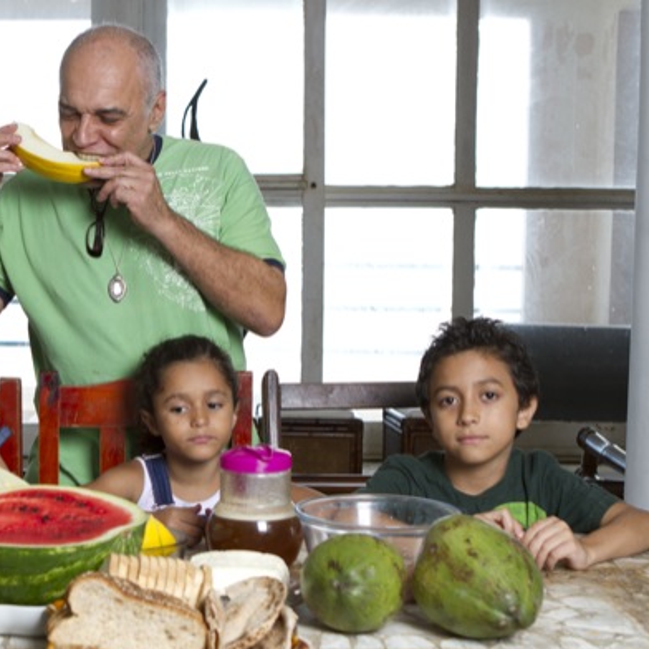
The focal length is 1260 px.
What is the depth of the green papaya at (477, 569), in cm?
143.8
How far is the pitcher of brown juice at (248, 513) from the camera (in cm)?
162.4
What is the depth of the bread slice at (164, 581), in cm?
135.9
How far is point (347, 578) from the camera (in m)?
1.451
